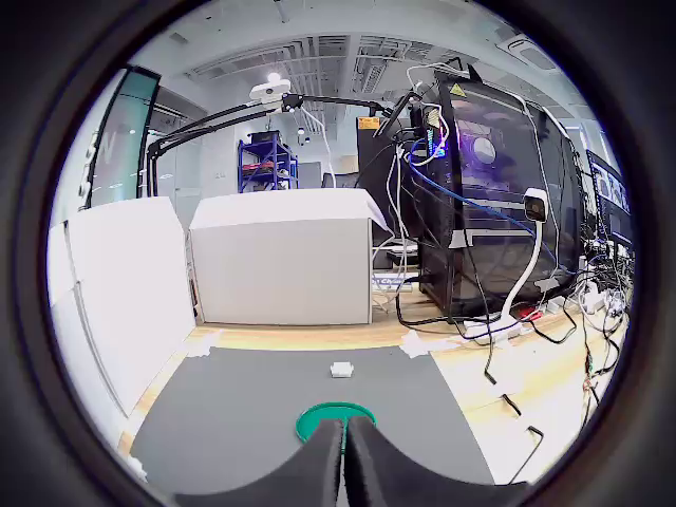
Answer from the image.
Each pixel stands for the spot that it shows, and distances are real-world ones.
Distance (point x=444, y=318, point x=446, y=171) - 27.0 cm.
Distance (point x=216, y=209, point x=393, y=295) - 43.1 cm.
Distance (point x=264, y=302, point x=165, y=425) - 34.6 cm.
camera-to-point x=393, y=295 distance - 68.3 cm.
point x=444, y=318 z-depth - 52.6 cm.
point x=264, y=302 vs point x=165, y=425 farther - Point x=264, y=302.
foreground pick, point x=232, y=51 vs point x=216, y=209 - Point x=216, y=209.
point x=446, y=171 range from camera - 47.3 cm.
